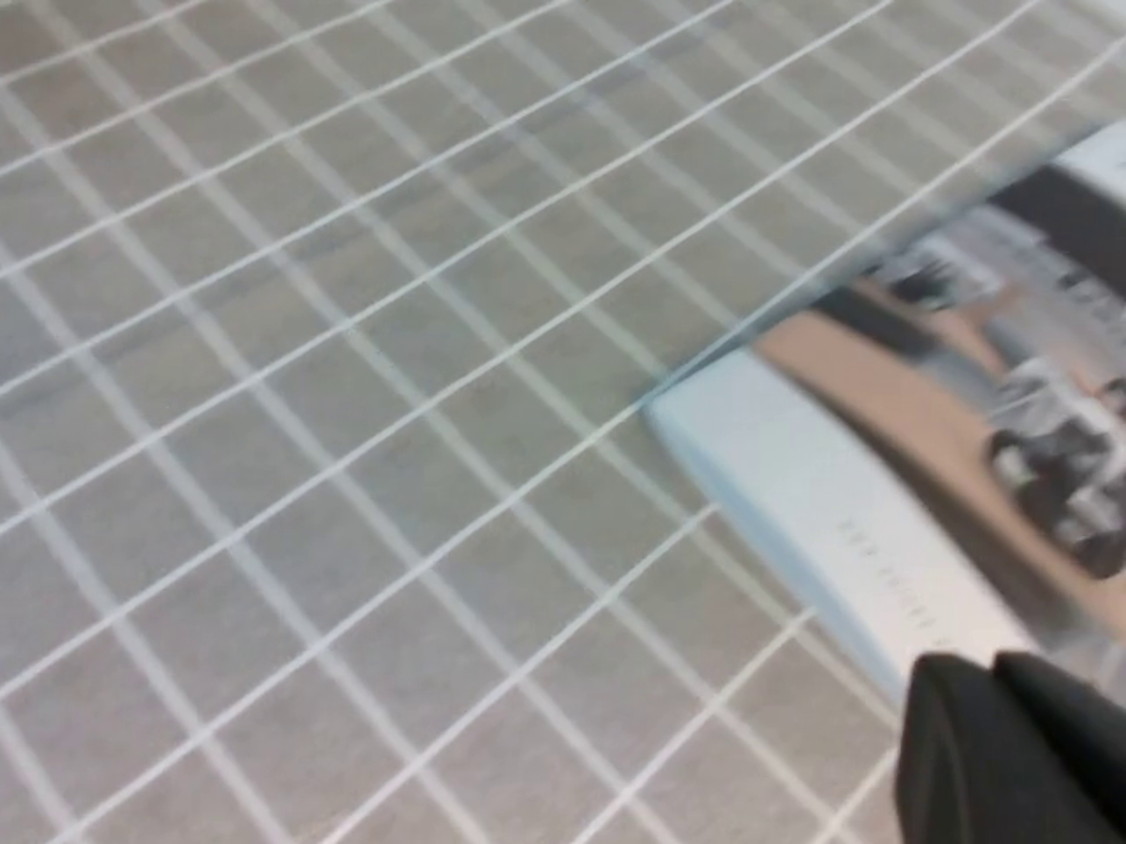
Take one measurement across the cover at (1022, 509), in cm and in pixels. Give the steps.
Physical size ≈ 16.6 cm
Opposite edges: (882, 260), (1102, 651)
Apparent size = √((1102 − 882)² + (651 − 260)²) = 449 px
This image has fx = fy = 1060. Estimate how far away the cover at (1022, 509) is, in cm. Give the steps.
Distance = focal length × physical size ÷ apparent size = 1060 × 16.6 ÷ 449 = 39.2 cm
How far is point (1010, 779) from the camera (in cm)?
8.8
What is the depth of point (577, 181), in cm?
44.2
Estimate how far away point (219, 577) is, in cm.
33.6
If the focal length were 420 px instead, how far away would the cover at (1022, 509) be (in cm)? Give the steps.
Distance = focal length × physical size ÷ apparent size = 420 × 16.6 ÷ 449 = 15.5 cm
